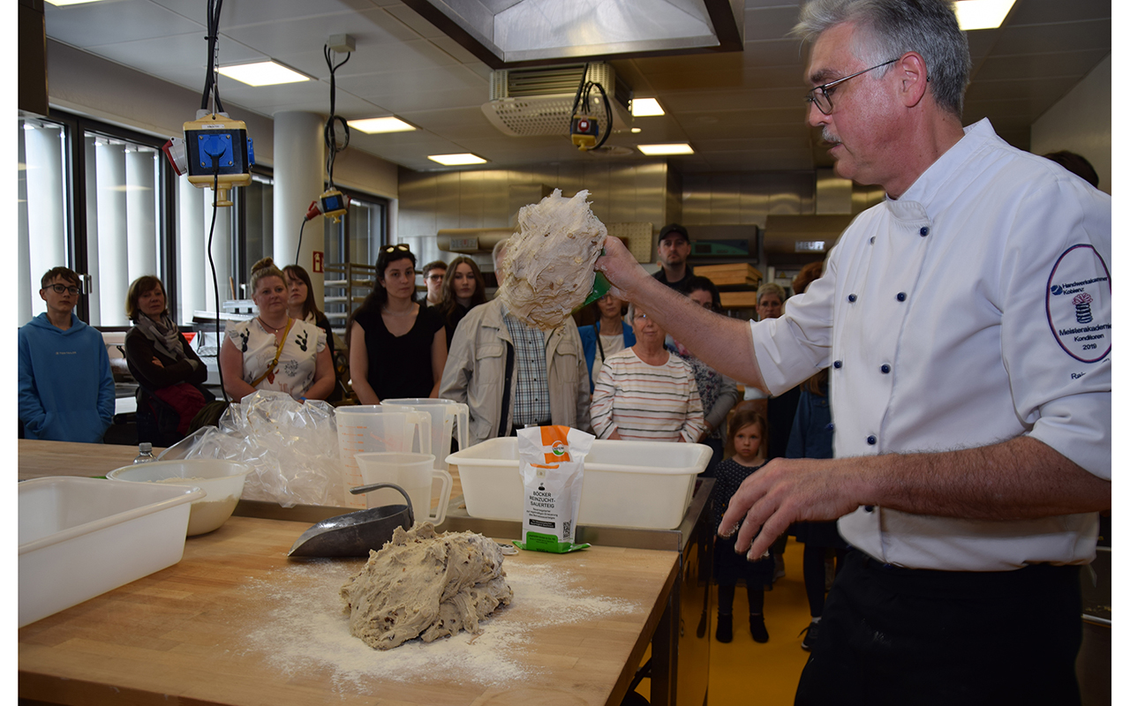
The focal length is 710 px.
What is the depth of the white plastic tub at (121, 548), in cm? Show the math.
Edges: (18, 495), (204, 495)
True size ≈ 29.4 cm
Apparent size = 204 - 18 = 186 px
Distance from the camera = focal length · true size / apparent size = 710 · 29.4 / 186 = 112.2 cm
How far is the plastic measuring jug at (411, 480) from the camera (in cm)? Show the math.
Edges: (363, 483), (452, 483)
True size ≈ 17.4 cm
Apparent size = 452 - 363 = 89 px
Distance from the camera = focal length · true size / apparent size = 710 · 17.4 / 89 = 138.8 cm
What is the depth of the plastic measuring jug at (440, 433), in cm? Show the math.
Edges: (381, 404), (466, 404)
True size ≈ 20.8 cm
Apparent size = 466 - 381 = 85 px
Distance from the camera = focal length · true size / apparent size = 710 · 20.8 / 85 = 173.7 cm
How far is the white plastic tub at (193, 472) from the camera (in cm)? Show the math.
Edges: (106, 475), (246, 475)
True size ≈ 27.9 cm
Apparent size = 246 - 106 = 140 px
Distance from the camera = focal length · true size / apparent size = 710 · 27.9 / 140 = 141.5 cm
